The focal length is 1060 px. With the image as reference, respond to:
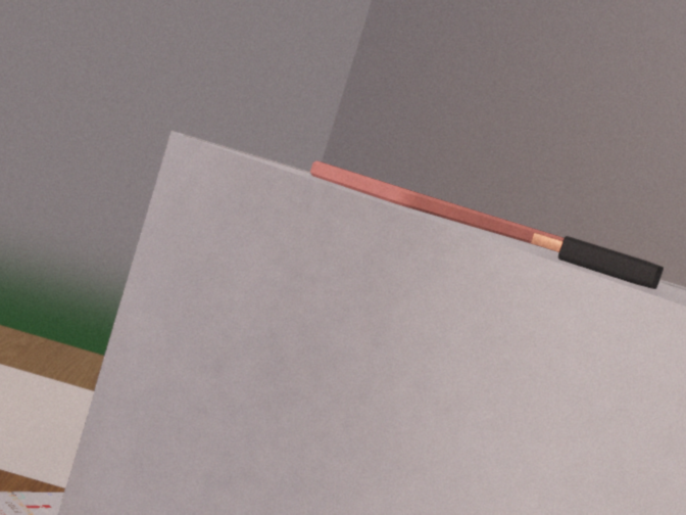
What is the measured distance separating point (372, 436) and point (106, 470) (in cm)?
18.8

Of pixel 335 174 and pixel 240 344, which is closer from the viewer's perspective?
pixel 240 344

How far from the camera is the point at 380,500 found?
1.324ft

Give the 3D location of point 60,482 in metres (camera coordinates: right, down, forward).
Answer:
(-0.233, 0.186, 0.869)

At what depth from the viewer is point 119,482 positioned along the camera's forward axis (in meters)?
0.53

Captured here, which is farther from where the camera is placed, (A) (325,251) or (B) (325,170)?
(B) (325,170)

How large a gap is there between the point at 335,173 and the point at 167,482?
17.0 centimetres

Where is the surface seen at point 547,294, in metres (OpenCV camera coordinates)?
(0.070, 0.013, 0.365)

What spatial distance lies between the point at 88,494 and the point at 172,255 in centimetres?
13.3

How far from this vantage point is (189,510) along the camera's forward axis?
1.594ft

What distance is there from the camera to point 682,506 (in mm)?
318

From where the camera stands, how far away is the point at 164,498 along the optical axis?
0.50 meters

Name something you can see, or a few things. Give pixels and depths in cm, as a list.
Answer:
- phone [426, 202]: 50.1 cm
- plug [602, 260]: 40.2 cm

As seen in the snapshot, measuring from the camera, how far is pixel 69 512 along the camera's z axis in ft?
1.83

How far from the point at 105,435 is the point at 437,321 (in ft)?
0.74

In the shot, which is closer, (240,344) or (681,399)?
(681,399)

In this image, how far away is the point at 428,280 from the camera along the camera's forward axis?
1.328 feet

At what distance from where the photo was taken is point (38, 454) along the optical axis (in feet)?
3.01
